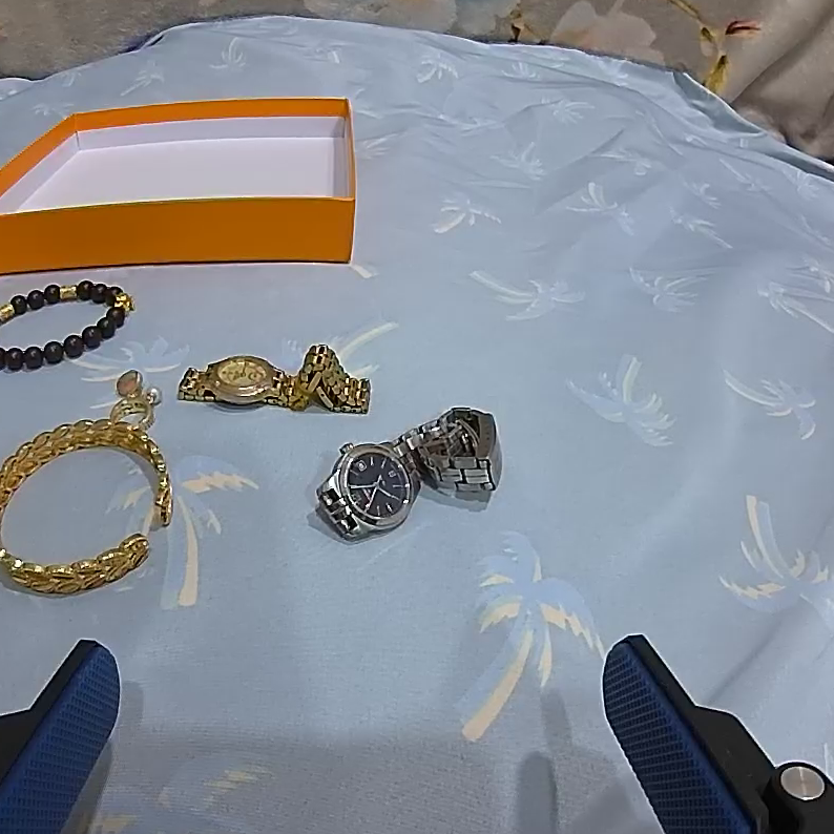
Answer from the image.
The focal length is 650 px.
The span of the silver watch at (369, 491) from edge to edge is 0.9in.
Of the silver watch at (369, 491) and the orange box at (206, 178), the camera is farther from the orange box.
